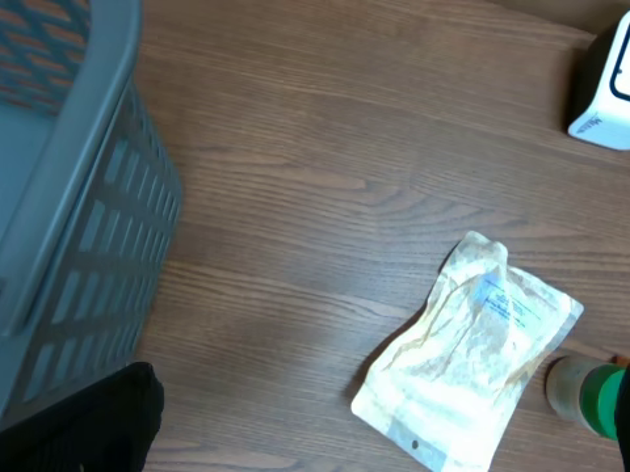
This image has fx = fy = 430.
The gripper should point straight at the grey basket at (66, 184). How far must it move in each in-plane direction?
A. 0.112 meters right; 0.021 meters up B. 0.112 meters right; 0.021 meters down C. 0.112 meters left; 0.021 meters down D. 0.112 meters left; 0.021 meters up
D.
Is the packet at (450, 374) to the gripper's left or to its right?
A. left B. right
B.
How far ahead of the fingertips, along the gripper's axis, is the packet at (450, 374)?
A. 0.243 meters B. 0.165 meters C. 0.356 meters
A.
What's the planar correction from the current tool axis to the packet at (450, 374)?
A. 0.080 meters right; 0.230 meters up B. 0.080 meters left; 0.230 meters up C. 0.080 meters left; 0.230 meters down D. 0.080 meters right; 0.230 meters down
D.
